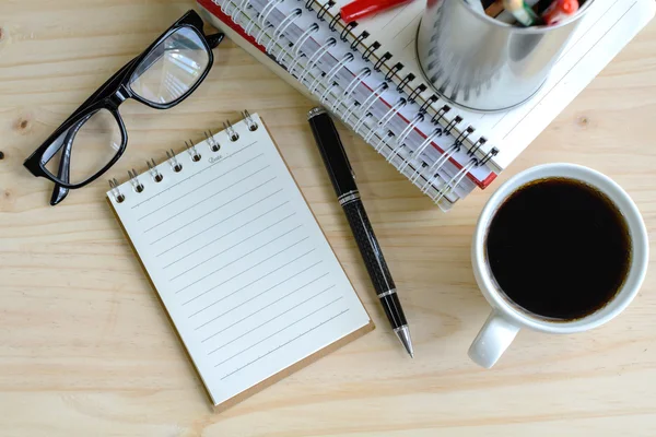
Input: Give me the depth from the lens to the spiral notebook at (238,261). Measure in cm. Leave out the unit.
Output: 55.9
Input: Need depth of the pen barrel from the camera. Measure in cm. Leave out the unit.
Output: 54.9
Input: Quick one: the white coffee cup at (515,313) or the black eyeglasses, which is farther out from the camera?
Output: black eyeglasses
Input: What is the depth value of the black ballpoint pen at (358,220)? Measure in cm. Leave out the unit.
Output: 55.1
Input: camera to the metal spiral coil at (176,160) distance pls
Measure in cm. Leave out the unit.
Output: 56.3
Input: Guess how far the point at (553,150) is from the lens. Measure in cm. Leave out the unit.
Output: 55.2
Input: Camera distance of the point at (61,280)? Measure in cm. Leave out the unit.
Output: 56.6
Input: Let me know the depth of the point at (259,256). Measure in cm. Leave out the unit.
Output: 55.9
